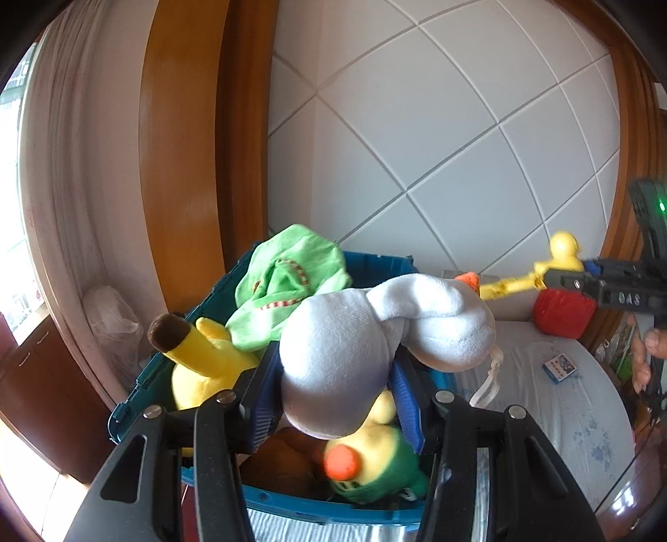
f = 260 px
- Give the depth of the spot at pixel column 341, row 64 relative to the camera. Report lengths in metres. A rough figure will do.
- About 0.55 metres.
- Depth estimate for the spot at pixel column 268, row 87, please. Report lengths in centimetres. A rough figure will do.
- 54 centimetres.
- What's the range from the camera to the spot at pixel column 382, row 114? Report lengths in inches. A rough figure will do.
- Approximately 24 inches.
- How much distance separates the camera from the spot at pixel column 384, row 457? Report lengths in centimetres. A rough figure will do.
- Looks like 22 centimetres.
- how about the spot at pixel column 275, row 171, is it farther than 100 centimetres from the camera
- no
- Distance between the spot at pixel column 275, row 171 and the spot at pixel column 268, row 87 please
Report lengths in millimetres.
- Around 269 millimetres.
